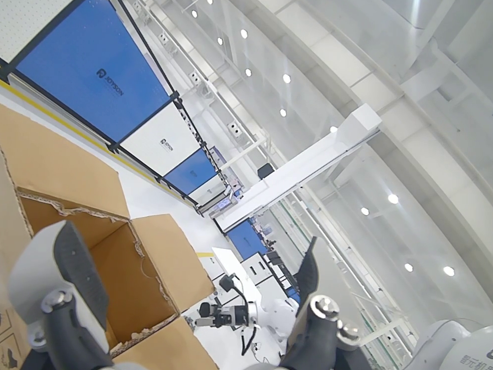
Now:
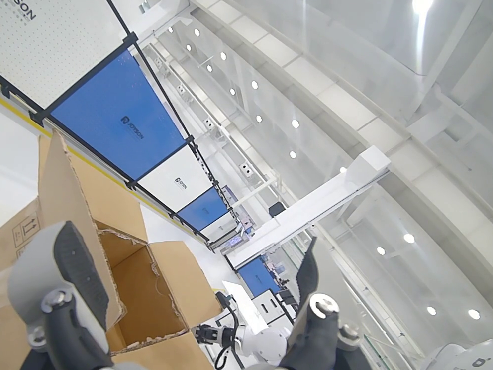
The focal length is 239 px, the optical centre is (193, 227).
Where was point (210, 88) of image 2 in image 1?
[195, 38]
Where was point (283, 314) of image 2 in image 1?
[270, 275]
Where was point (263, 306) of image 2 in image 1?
[252, 268]
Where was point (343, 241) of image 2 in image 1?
[329, 202]
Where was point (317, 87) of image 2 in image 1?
[310, 38]
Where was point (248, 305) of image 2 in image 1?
[237, 268]
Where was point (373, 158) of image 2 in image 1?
[365, 116]
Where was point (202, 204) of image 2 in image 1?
[189, 167]
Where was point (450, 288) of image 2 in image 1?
[430, 247]
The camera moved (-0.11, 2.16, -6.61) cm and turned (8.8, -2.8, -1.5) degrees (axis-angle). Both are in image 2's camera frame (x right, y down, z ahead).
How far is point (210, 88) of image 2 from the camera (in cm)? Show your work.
Same point in image 1: (195, 38)
Lens distortion: too large to triangulate
Depth ≈ 734.7 cm
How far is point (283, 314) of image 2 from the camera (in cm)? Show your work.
Same point in image 1: (270, 275)
Lens distortion: small
Corrected for the turn = (270, 275) rotated by (-8.8, 2.8, 1.5) degrees = (285, 318)
Parallax in y = 318 - 314 = 4 px, too small to triangulate
Depth ≈ 296.4 cm
